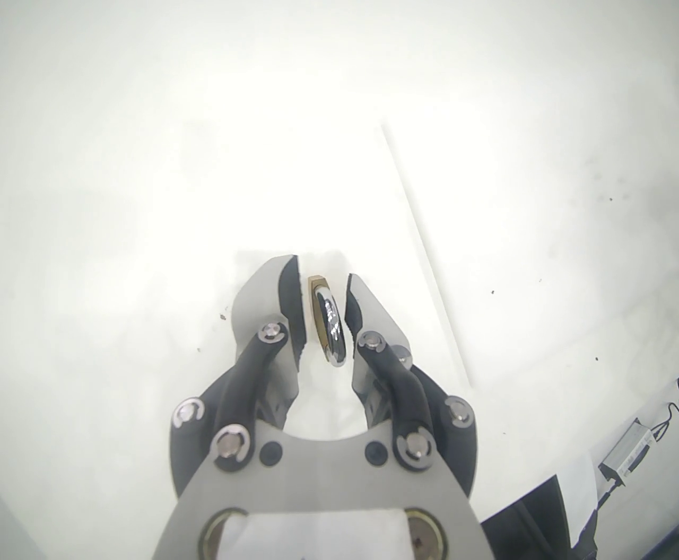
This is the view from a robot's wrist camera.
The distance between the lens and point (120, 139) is 14.4 centimeters.
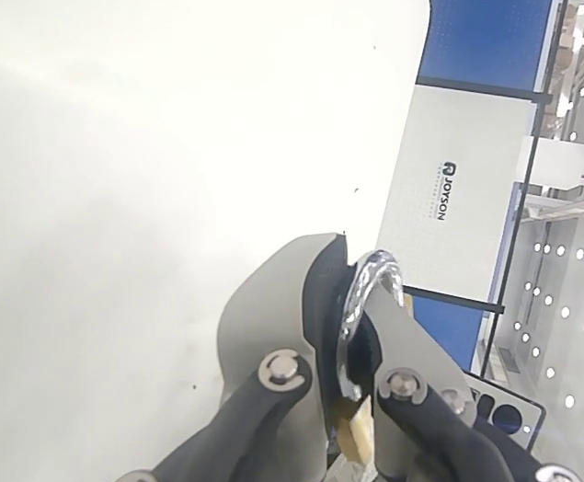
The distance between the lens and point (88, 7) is 12.2 centimeters.
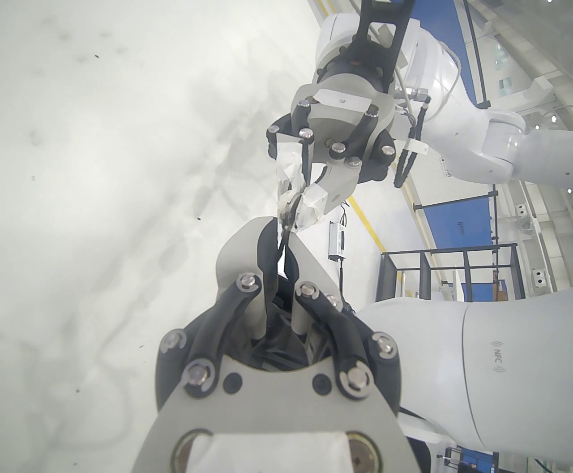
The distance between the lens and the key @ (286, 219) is 11.5 centimeters.
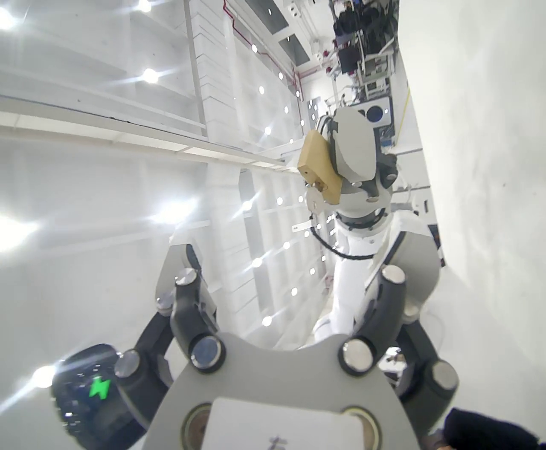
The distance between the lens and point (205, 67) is 370.1 centimeters.
